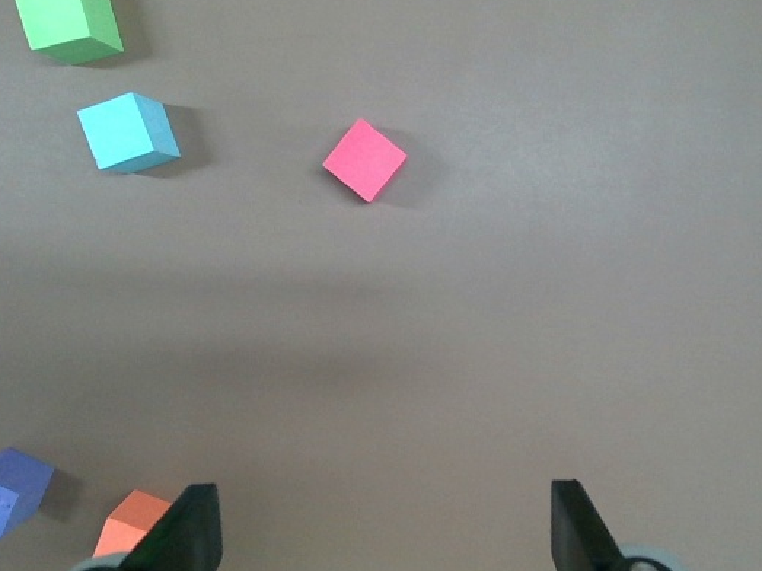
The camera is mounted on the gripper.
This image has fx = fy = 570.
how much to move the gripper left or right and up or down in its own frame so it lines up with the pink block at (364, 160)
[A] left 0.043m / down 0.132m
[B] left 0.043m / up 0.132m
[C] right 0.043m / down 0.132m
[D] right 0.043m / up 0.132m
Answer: [B] left 0.043m / up 0.132m
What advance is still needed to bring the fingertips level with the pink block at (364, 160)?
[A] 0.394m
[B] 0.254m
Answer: [A] 0.394m
